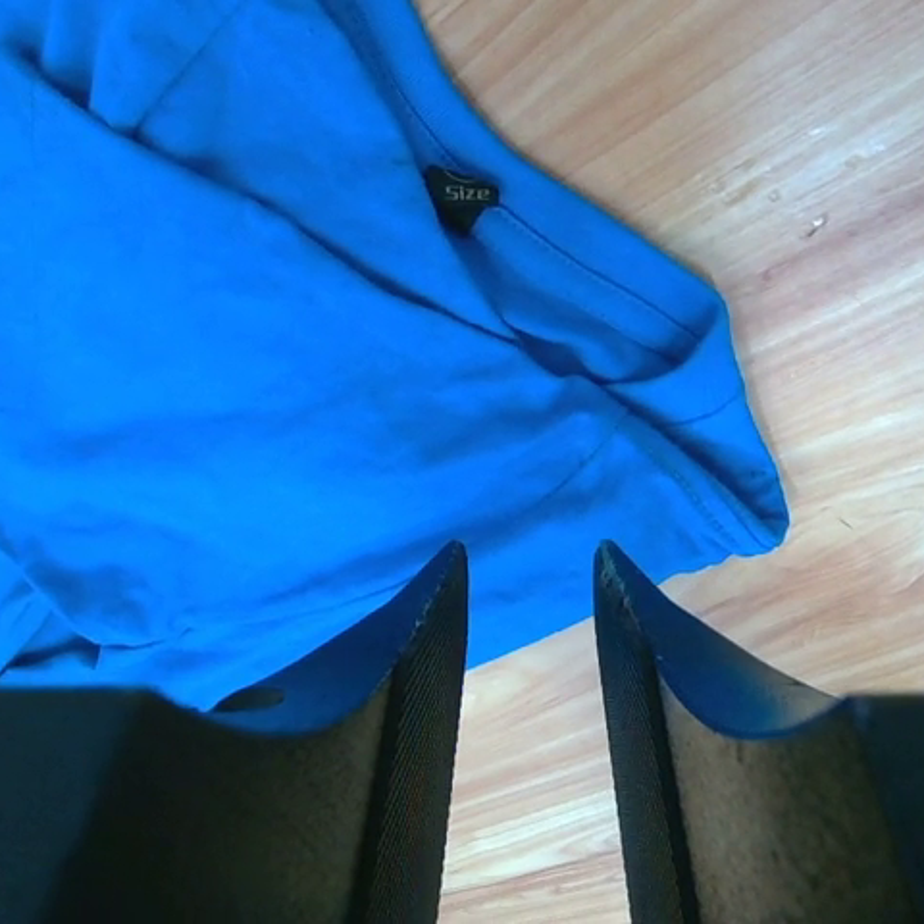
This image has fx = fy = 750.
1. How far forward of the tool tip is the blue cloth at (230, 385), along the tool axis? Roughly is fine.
The blue cloth lies ahead of the gripper tips, along the gripper axis, by 3 in.
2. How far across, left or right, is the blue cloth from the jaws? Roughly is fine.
Seen from the wrist camera, the blue cloth is offset from the fingertips by 4 in left.
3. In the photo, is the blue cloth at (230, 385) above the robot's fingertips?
Yes.
